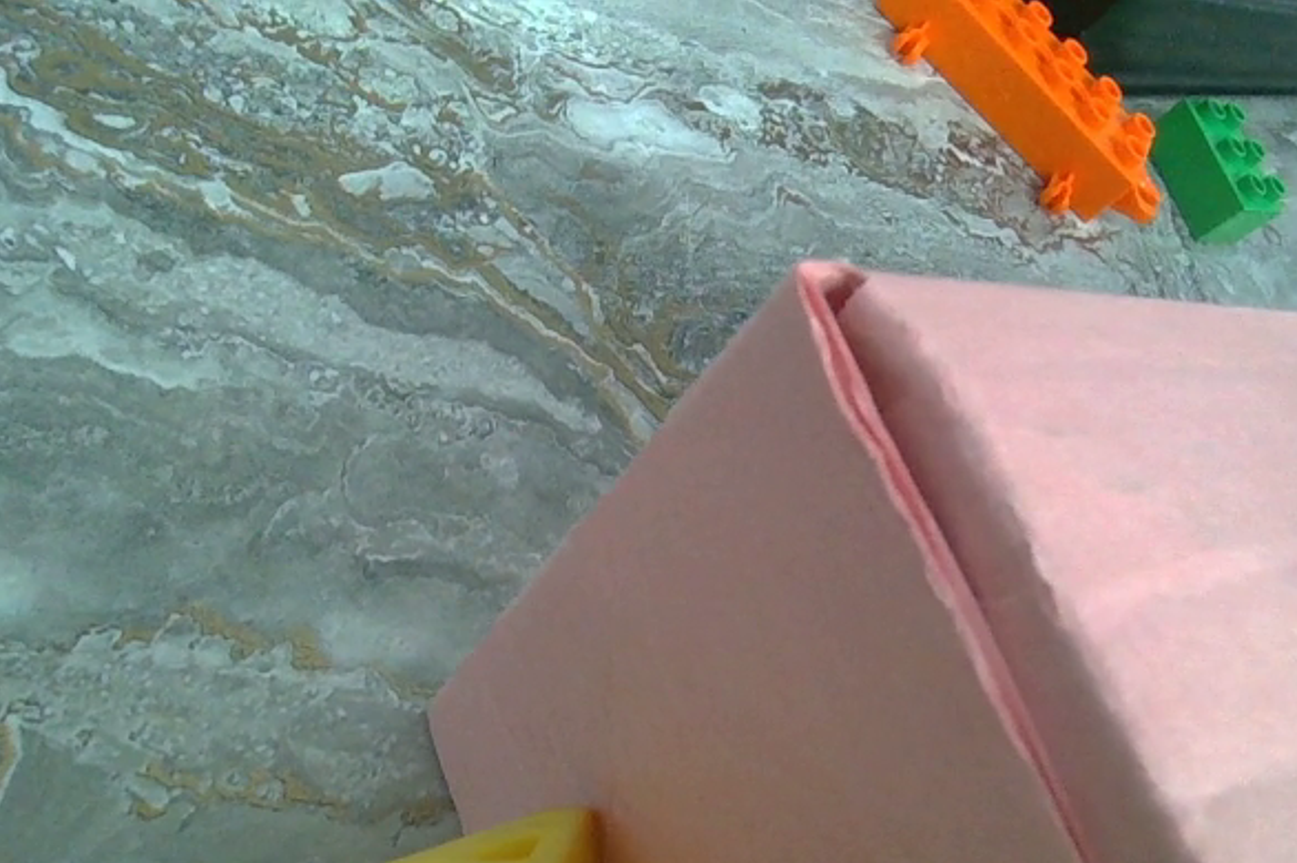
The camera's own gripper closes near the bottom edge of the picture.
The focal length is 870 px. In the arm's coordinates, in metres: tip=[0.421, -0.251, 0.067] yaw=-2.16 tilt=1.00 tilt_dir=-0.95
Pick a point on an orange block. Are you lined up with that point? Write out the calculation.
Orange block: pixel (1025, 80)
Going straight down, the gripper lands at: (726, 856)
Error right in the picture ≈ 0.116 m
Error up in the picture ≈ 0.226 m
Picture right, in the arm's axes = (cos(yaw), sin(yaw)) = (cos(-2.16), sin(-2.16)) = (-0.556, -0.831)
Picture up, in the arm's axes = (-sin(yaw), cos(yaw)) = (0.831, -0.556)
Move = error right × picture right + error up × picture up = 0.116 × (-0.556, -0.831) + 0.226 × (0.831, -0.556) = (0.123, -0.222) m
Target = tip + move = (0.421, -0.251) + (0.123, -0.222) = (0.544, -0.473) m
Distance to move = √(0.123² + (-0.222)²) = 0.254 m
Lined up (within 0.02 m)? 0.254 ≥ 0.02, so no
